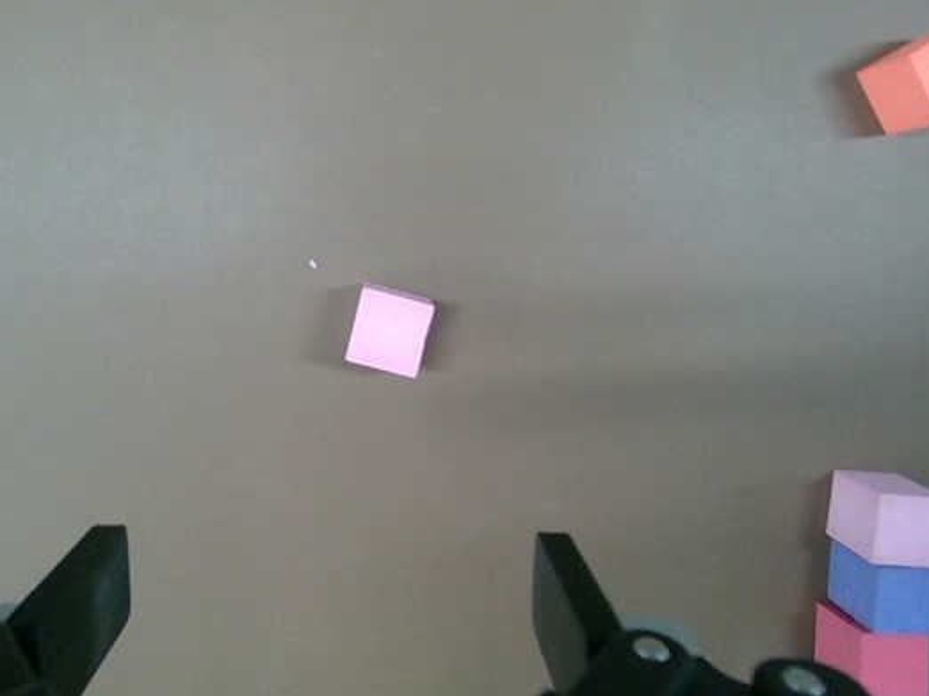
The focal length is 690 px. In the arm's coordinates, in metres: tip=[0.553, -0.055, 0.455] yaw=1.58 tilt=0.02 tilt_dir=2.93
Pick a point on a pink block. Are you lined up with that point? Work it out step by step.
Pink block: pixel (390, 331)
Going straight down, the gripper lands at: (362, 349)
Error right in the image ≈ 0.024 m
Error up in the image ≈ 0.014 m
Image right, in the arm's axes = (cos(yaw), sin(yaw)) = (cos(1.58), sin(1.58)) = (-0.009, 1.000)
Image up, in the arm's axes = (-sin(yaw), cos(yaw)) = (-1.000, -0.009)
Move = error right · image right + error up · image up = 0.024 · (-0.009, 1.000) + 0.014 · (-1.000, -0.009) = (-0.014, 0.024) m
New position = tip + move = (0.553, -0.055) + (-0.014, 0.024) = (0.539, -0.031) m
Length of the move = √((-0.014)² + 0.024²) = 0.028 m
Lined up (within 0.02 m)? 0.028 ≥ 0.02, so no
